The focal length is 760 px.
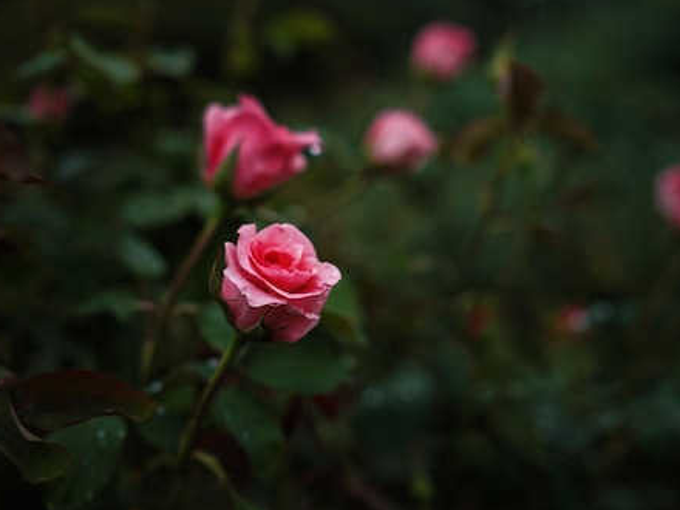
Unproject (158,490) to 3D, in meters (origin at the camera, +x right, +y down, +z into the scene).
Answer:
(-0.13, 0.17, 0.55)

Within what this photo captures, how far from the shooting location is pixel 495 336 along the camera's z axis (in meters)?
0.90

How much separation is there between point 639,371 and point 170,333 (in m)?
0.63

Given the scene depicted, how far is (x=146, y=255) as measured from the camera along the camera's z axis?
647 mm

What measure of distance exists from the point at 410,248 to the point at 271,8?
1814 mm

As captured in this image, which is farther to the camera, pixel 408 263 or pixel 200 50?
pixel 200 50

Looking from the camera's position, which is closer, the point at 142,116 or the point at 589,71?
the point at 142,116

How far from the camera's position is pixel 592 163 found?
1846 mm

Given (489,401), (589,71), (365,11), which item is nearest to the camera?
(489,401)

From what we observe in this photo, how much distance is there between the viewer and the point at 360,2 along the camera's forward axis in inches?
129

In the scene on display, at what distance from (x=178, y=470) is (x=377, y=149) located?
1.31 feet

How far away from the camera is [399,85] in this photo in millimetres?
2448

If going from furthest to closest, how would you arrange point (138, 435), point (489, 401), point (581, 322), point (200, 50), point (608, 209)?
point (200, 50)
point (608, 209)
point (581, 322)
point (489, 401)
point (138, 435)

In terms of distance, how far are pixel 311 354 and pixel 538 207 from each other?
1.97ft

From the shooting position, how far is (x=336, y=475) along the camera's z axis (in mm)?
694

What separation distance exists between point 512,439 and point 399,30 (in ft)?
9.06

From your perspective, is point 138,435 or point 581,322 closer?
point 138,435

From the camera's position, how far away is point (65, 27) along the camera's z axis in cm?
78

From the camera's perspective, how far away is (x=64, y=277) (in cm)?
67

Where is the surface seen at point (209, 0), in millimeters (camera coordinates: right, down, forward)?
(-470, -915, 2788)

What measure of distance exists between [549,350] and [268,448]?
81 centimetres

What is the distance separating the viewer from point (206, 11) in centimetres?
272

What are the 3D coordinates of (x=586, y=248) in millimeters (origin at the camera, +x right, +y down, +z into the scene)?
(503, -14, 1550)
